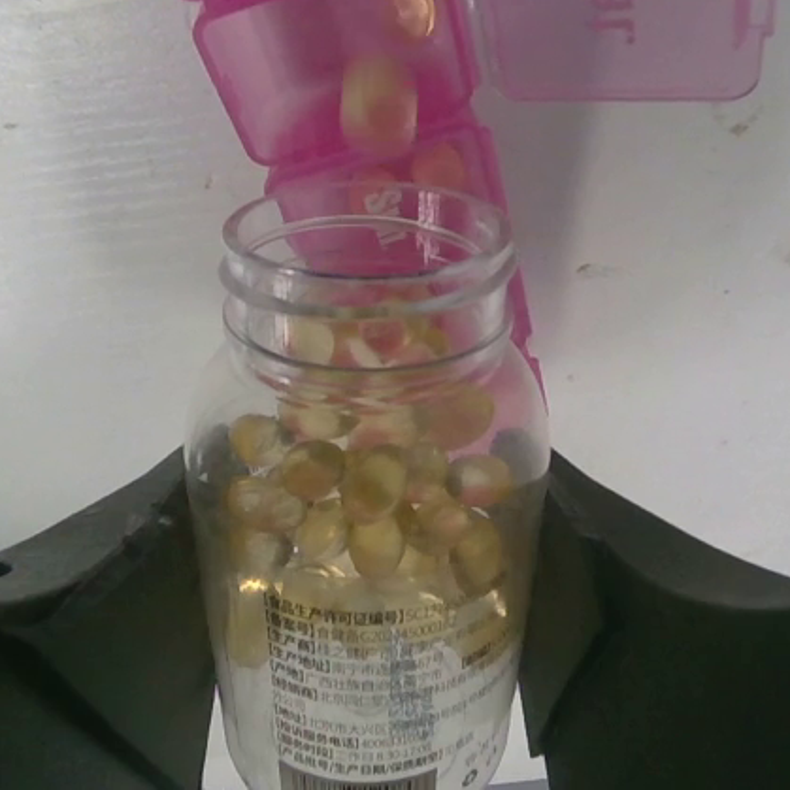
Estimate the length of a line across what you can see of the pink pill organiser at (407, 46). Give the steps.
Physical size ≈ 7.8 cm
Edges: (197, 46), (762, 46)
Size in the image = 762 − 197 = 565 px
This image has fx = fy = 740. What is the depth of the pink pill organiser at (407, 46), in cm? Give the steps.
Depth = focal length × physical size / size in the image = 740 × 7.8 / 565 = 10.2 cm
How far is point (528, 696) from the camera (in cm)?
11.4
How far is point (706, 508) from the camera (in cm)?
24.5
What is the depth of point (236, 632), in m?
0.099
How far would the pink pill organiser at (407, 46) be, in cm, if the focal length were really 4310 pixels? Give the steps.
Depth = focal length × physical size / size in the image = 4310 × 7.8 / 565 = 59.5 cm
